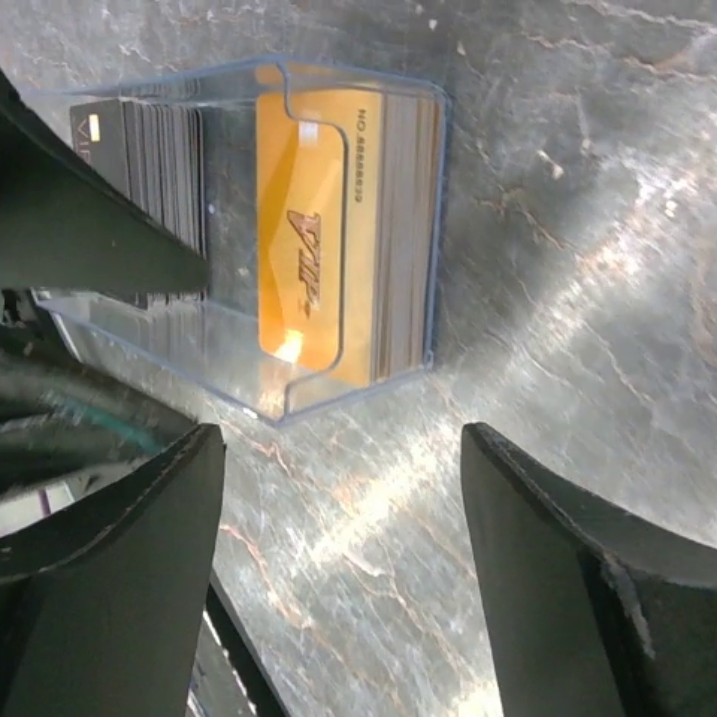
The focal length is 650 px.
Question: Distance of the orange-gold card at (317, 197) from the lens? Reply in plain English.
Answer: The orange-gold card at (317, 197) has a depth from the camera of 19.3 cm.

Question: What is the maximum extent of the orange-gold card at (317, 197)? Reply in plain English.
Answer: The length of the orange-gold card at (317, 197) is about 8.4 cm.

